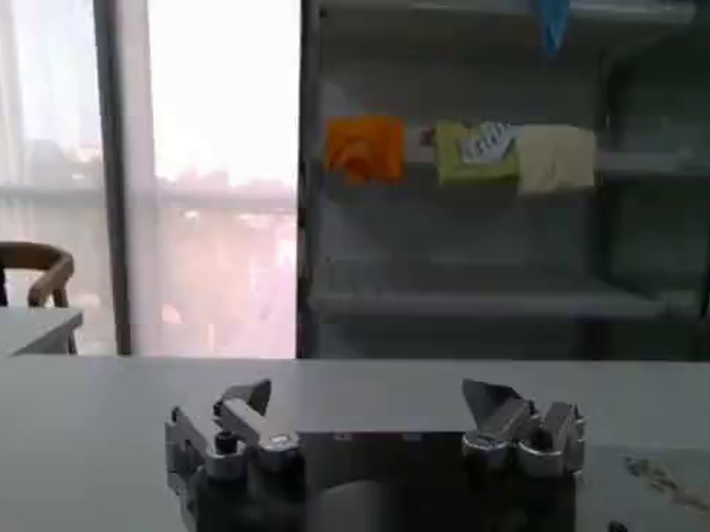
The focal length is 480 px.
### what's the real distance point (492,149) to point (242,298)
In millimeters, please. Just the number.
1050

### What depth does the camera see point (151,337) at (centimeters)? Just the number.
179.1

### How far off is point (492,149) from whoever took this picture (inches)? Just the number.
44.3

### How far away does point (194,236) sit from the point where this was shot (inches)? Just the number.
67.7

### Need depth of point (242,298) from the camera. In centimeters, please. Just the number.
175.9

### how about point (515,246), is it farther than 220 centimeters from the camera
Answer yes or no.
No.

